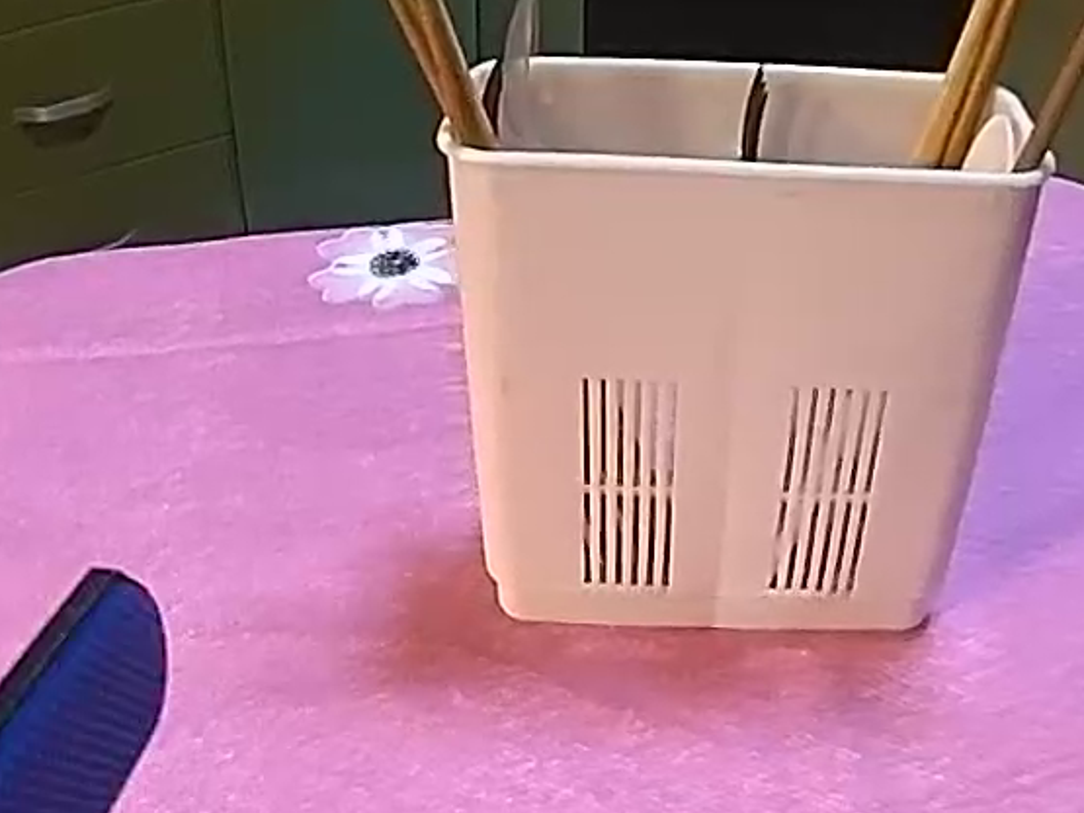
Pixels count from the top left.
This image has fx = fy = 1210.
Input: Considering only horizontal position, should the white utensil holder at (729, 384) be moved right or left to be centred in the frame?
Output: left
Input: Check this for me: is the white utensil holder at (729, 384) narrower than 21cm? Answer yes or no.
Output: yes
